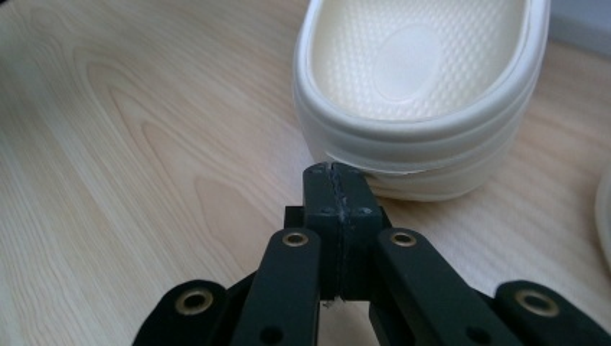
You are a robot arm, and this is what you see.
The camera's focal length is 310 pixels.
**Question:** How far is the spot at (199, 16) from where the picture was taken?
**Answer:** 22.9 cm.

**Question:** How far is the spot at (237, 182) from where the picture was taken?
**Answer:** 15.6 cm.

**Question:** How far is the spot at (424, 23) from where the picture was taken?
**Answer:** 11.5 cm.

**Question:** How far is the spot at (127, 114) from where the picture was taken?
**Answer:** 19.5 cm.

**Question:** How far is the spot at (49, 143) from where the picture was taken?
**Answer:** 19.6 cm.

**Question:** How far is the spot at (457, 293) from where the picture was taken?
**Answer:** 5.5 cm.

